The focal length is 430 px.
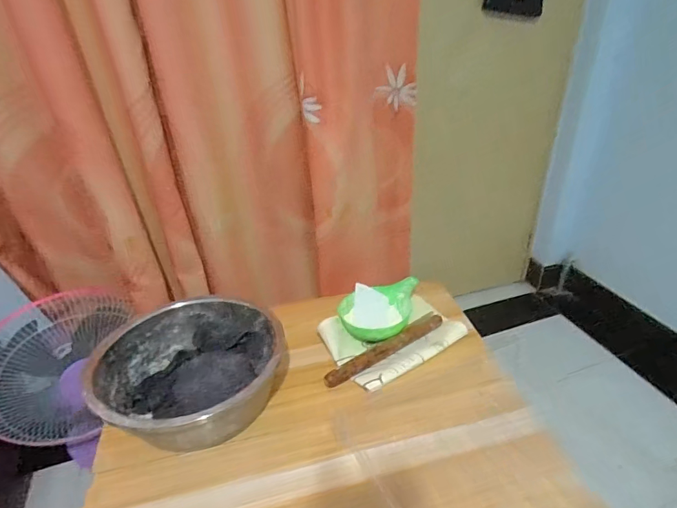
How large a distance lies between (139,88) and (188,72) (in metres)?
0.10

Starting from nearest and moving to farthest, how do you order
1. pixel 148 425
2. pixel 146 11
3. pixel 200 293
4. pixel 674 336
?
1. pixel 148 425
2. pixel 146 11
3. pixel 200 293
4. pixel 674 336

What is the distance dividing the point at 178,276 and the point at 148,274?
3.36 inches

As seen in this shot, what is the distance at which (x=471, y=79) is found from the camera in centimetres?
158.3

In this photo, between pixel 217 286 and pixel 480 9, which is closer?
pixel 217 286

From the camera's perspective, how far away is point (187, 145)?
1.07m

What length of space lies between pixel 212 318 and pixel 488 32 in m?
1.28

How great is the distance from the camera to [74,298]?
1110mm

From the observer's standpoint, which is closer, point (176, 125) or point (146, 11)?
point (146, 11)

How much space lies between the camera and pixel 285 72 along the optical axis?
1091 mm

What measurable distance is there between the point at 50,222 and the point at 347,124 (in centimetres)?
70.0

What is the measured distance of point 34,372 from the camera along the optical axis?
110.6 centimetres

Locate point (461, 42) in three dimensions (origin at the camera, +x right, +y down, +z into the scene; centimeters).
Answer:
(42.4, -70.7, 151.8)

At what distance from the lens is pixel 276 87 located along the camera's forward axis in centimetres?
110.0

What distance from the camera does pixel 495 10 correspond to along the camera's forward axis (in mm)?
1423

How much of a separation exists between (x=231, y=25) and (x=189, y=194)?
38.1cm

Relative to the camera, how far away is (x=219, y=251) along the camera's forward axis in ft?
3.88

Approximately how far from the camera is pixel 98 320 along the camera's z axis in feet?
3.68

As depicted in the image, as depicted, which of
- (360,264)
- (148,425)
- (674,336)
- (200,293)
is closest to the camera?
(148,425)

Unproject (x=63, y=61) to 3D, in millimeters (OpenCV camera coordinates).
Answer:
(-500, -348, 905)

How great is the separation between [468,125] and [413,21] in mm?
639

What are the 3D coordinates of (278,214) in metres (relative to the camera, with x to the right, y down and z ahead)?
(-0.155, -0.100, 1.200)

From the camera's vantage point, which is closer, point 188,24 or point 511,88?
point 188,24
